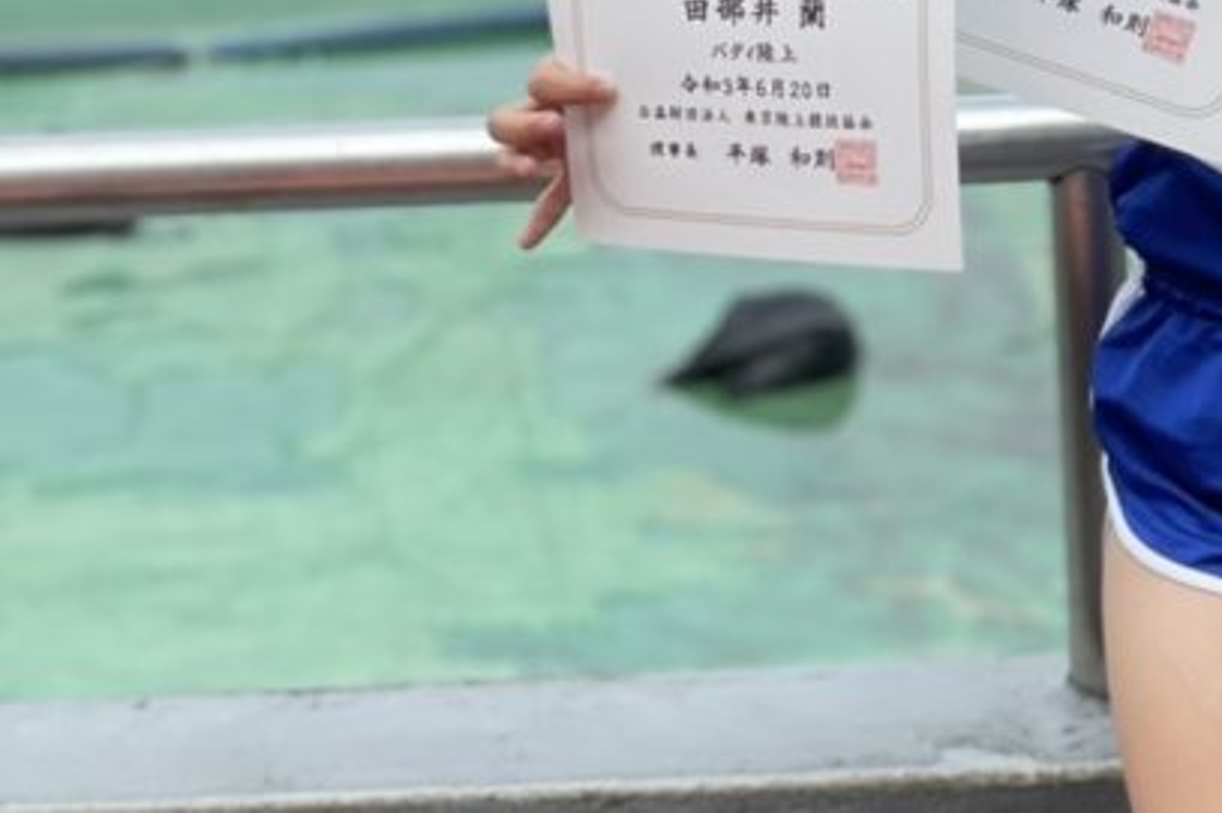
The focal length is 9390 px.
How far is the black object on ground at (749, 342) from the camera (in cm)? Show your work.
Opposite edges: (661, 380), (860, 347)
Actual size ~ 17.2 cm
Size in pixels = sqrt((860 - 661)**2 + (380 - 347)**2) = 202 px
Depth = focal length * actual size / size in pixels = 9390 * 17.2 / 202 = 799.5 cm
